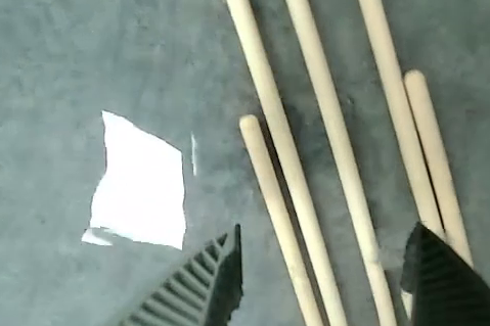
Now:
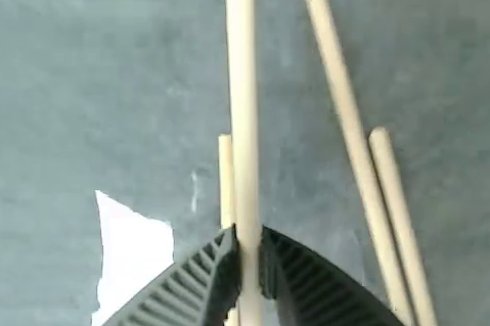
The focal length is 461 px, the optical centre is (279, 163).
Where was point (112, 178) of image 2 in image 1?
[118, 94]
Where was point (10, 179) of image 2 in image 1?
[1, 88]
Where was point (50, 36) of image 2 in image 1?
out of view
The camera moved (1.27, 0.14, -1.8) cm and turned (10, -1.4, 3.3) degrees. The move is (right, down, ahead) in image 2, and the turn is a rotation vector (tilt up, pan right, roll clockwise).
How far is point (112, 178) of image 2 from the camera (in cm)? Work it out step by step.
Match in image 1: (118, 94)
Lens distortion: small
Corrected for the turn = (118, 94) rotated by (-10, 1.4, -3.3) degrees = (131, 184)
Shift in x = 131 - 112 = 19 px
Pixels from centre = 131 - 279 = -148 px
Depth = (focal length * move right - pixels from centre * move ahead) / shift = (461 * 1.27 - (-148) * (-1.8)) / 19 = (585.47 - 266.4) / 19 = 319.07 / 19 = 16.8 cm
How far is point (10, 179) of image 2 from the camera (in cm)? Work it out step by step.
Match in image 1: (1, 88)
Lens distortion: small
Corrected for the turn = (1, 88) rotated by (-10, 1.4, -3.3) degrees = (17, 185)
Shift in x = 17 - 10 = 7 px, too small to triangulate
Depth ~ 16.5 cm
